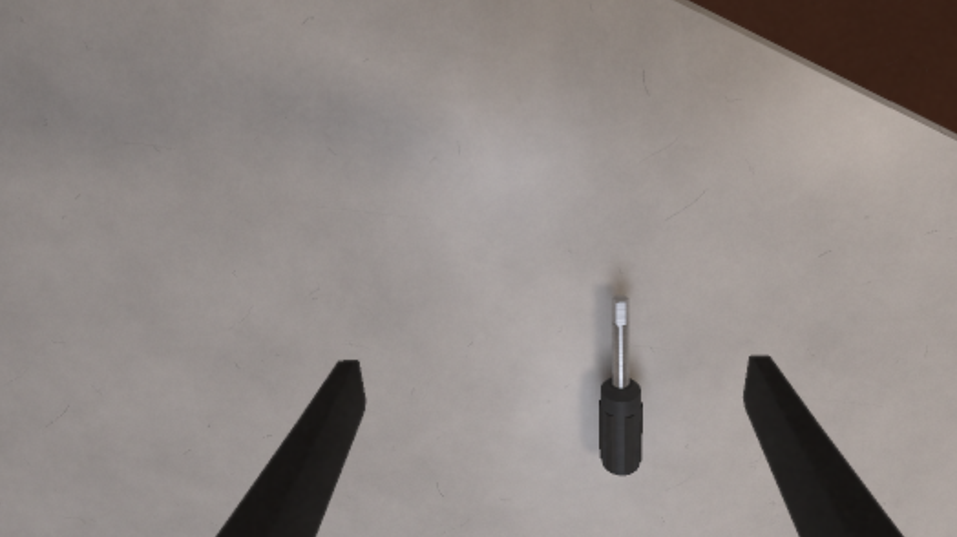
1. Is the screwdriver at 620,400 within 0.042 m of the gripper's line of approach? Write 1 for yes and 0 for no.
0
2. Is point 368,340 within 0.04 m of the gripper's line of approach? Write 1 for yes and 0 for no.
0
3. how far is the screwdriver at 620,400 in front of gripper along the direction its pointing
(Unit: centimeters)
8.4
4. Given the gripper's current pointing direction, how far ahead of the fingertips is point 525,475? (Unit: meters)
0.099
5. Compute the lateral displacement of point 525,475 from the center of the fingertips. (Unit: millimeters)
left 11
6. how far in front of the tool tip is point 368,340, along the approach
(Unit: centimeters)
10.3
